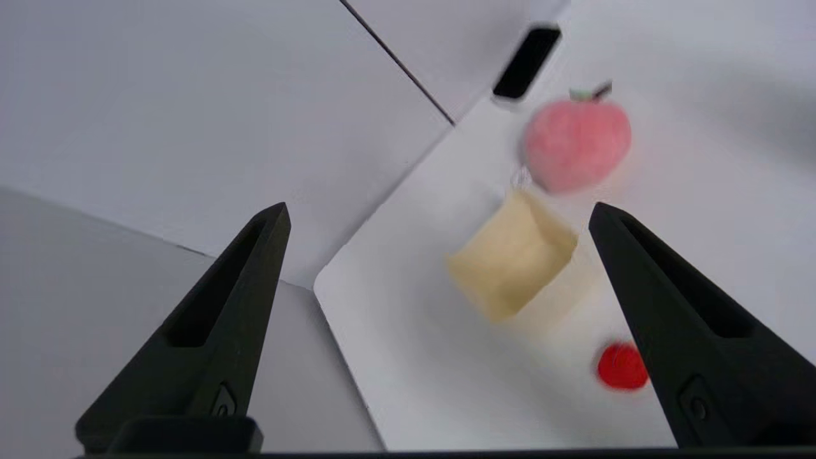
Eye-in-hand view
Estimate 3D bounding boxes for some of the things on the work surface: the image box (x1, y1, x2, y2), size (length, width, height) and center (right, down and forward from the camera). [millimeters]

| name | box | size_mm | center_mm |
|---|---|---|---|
| pink plush peach | [523, 85, 631, 193] | [148, 115, 83] | [201, -120, 502] |
| beige sticky note pad | [448, 190, 592, 327] | [121, 102, 116] | [135, 47, 452] |

